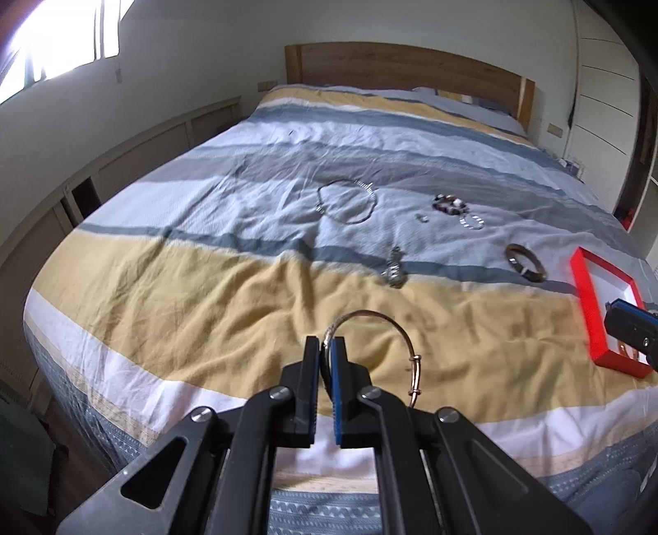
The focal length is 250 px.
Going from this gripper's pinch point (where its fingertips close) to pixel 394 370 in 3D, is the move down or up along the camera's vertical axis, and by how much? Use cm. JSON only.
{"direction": "down", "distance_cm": 4.2}

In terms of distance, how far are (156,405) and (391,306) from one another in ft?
0.800

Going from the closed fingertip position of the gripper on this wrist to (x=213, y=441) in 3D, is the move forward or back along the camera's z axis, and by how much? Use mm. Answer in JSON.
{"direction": "back", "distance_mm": 71}

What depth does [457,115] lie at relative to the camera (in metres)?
1.090

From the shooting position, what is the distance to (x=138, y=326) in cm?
22.4

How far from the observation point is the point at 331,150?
0.578 m

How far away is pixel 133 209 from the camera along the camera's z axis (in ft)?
1.307

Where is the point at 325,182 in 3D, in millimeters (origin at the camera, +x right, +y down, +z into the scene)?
(-1, -170, 434)

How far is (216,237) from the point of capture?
319 millimetres

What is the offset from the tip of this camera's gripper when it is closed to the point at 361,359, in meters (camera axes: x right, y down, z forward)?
(0.031, 0.035, 0.074)

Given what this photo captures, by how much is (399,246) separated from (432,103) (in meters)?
1.410

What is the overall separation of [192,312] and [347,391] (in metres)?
0.222

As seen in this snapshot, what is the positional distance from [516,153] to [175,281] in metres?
1.212

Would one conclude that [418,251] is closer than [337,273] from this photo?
No

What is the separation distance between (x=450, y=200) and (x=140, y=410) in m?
0.521

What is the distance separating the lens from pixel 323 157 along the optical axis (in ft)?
1.760

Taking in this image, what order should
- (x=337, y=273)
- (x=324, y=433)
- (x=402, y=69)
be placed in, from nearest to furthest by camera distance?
(x=324, y=433), (x=337, y=273), (x=402, y=69)

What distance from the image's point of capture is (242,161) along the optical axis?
53.6 cm

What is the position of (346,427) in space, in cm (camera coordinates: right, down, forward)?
(0.6, 4.6, 6.7)

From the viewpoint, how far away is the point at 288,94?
1158 mm

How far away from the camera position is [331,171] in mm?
471

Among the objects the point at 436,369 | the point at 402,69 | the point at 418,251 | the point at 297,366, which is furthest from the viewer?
the point at 402,69

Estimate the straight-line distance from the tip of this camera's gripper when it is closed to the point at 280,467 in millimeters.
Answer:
108

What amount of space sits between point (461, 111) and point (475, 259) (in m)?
1.432

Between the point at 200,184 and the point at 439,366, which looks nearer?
the point at 439,366

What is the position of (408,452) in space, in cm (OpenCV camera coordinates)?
(2.2, 4.6, 5.2)
